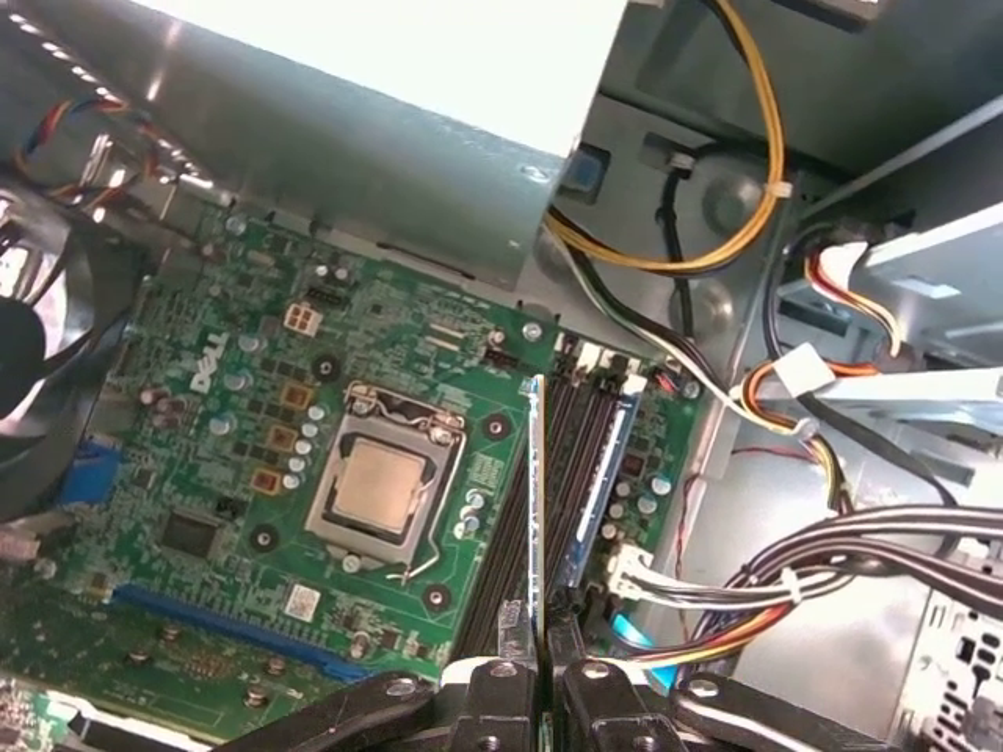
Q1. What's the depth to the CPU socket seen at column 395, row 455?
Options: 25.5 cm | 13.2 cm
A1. 25.5 cm

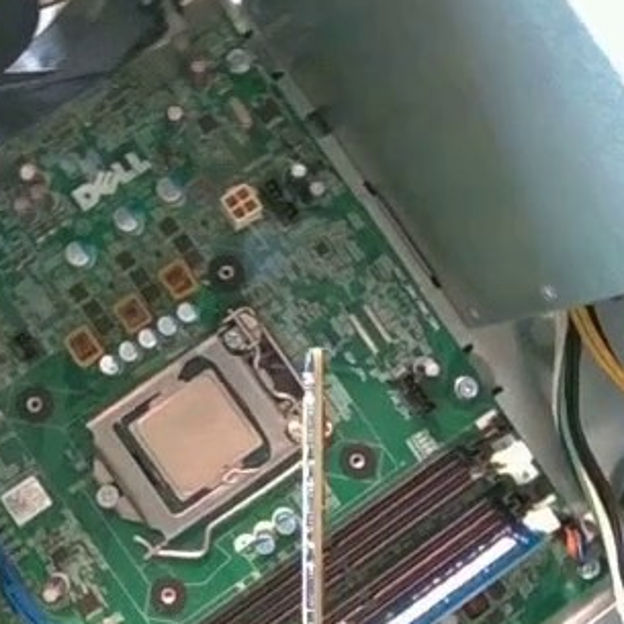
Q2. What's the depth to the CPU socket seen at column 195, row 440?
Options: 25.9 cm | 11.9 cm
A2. 25.9 cm

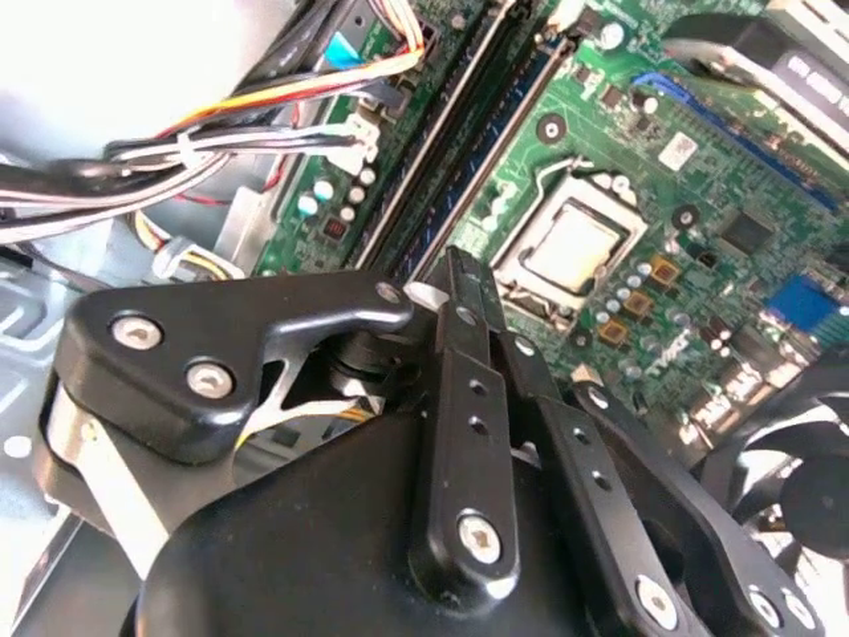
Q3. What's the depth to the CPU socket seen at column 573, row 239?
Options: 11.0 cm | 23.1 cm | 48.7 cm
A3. 23.1 cm

